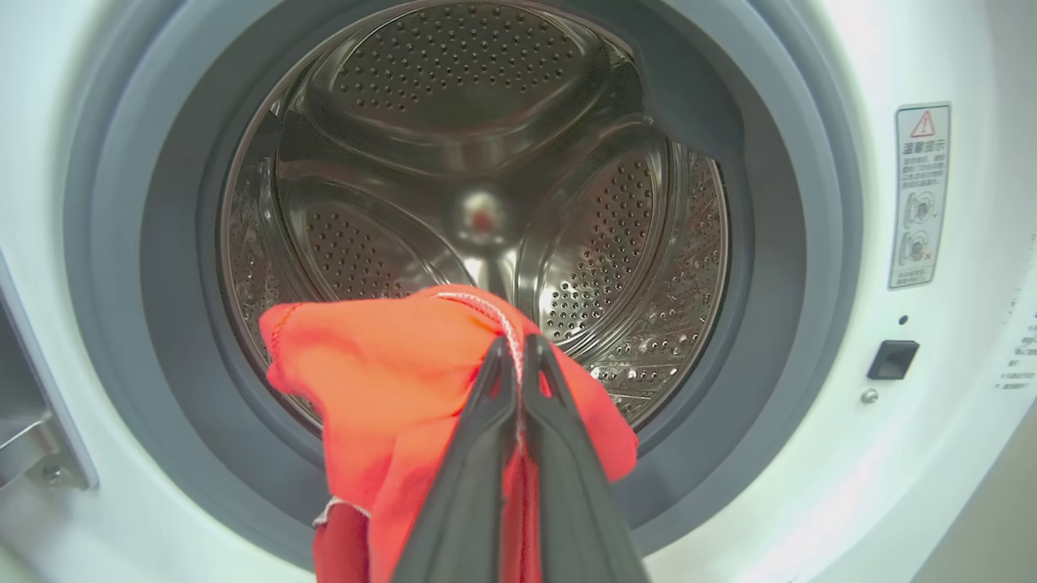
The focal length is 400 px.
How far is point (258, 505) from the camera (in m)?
0.18
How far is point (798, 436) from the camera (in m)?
0.18
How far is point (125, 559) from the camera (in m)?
0.18
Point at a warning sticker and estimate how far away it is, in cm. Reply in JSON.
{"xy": [919, 193], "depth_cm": 14.0}
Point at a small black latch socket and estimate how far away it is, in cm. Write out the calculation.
Pixel: (890, 361)
Opposite edges: (883, 380), (901, 341)
Apparent span = sqrt((901 - 883)^2 + (380 - 341)^2) = 43 px
Actual span ≈ 1.9 cm
Distance from the camera = focal length * actual span / apparent span = 400 * 1.9 / 43 = 17.7 cm
